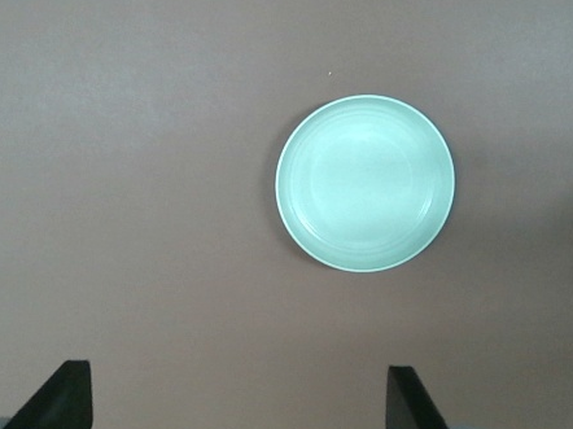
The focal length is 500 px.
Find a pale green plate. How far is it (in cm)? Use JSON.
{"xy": [366, 169], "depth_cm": 53.6}
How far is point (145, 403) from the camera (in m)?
0.583
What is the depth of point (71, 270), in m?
0.567
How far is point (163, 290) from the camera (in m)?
0.567
